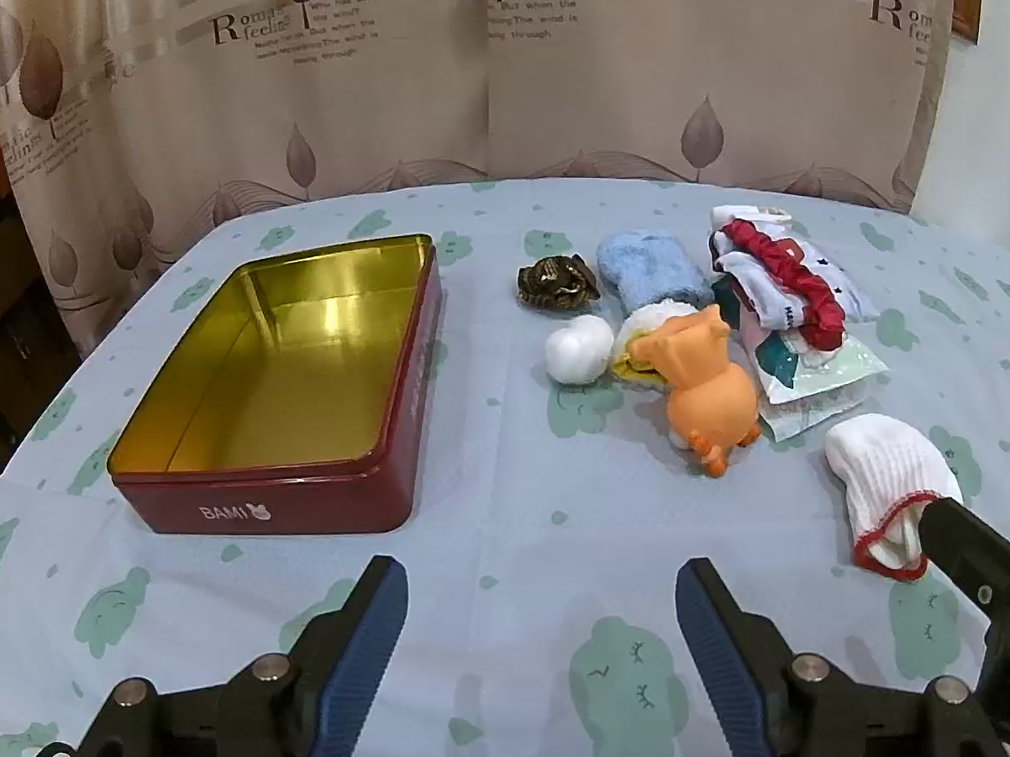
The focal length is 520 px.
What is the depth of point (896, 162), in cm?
49.0
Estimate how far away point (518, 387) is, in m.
0.319
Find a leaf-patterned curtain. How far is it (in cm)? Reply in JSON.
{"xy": [549, 55], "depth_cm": 44.9}
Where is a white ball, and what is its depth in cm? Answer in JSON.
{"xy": [579, 360], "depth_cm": 29.9}
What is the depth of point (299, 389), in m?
0.327
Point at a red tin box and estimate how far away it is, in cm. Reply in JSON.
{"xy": [281, 391], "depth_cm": 32.6}
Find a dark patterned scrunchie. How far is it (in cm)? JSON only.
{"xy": [555, 282], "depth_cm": 36.9}
